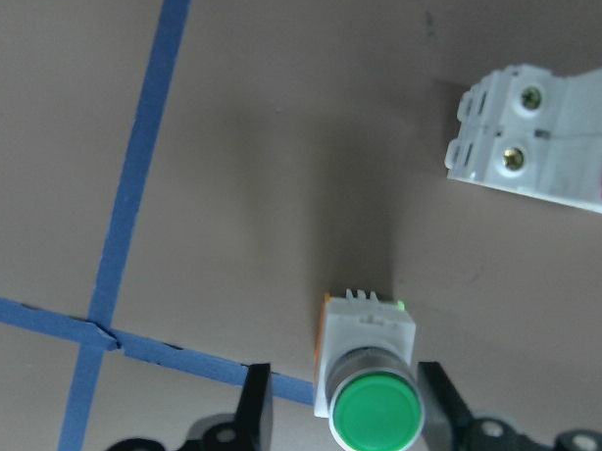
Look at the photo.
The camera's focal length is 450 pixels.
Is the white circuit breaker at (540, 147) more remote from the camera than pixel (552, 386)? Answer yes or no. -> No
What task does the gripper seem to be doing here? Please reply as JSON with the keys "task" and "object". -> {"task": "grasping or positioning to grasp", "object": "push button with a round green top"}
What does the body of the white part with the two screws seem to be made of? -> Plastic.
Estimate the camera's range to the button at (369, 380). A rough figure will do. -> 5 inches
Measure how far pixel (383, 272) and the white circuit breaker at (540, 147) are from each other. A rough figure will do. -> 3 inches
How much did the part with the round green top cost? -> Can't tell from the photo.
